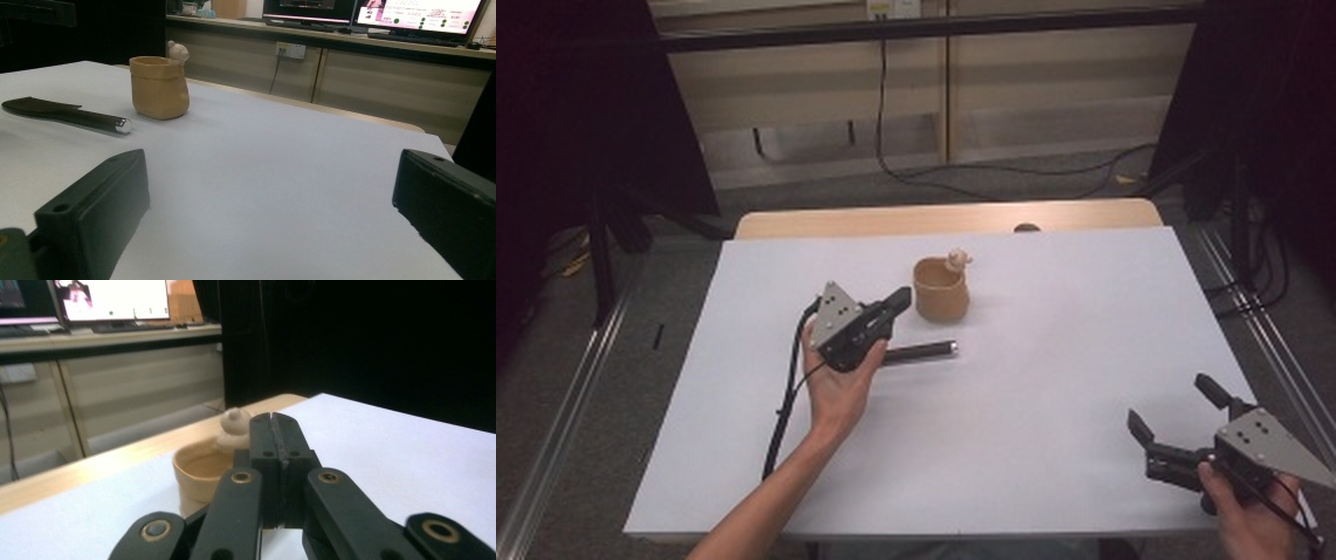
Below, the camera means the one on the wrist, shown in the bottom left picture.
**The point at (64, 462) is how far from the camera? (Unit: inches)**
58.8 inches.

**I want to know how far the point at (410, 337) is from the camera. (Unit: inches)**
34.7 inches.

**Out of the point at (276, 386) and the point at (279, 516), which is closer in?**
The point at (279, 516).

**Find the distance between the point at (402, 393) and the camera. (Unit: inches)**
36.9 inches.

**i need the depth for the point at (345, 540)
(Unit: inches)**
2.1 inches.

